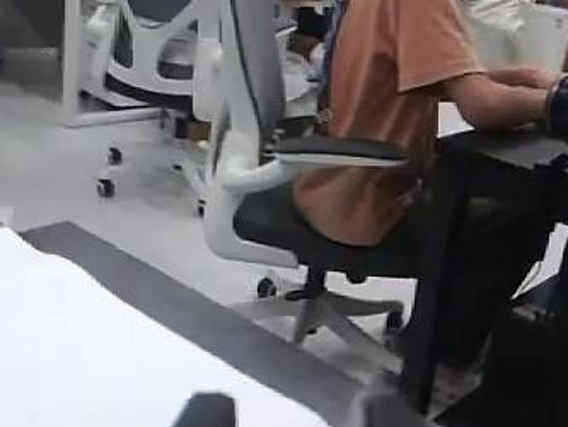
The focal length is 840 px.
[request] Going by depth from the camera, is point (468, 245) the nearer one relative to point (480, 345)? (Y/N)
[reply] Y.
[request] Tell me whether point (185, 291) is closer to the camera than point (277, 57). (Y/N)
[reply] Y.
[request] dist point (480, 345) to point (468, 245)?
[reply] Approximately 0.35 m.
[request] Quick sanity check: point (544, 354) more than 4 m out from the camera? (Y/N)
[reply] N.
[request] Measure point (277, 57) to point (55, 163), straight line.
[reply] It comes to 1.63 m.
[request] Estimate the distance between the camera and point (273, 282).
[reply] 2.34 m, roughly.
[request] Estimate how far from the lens point (55, 163) is.
[reply] About 3.20 m from the camera.
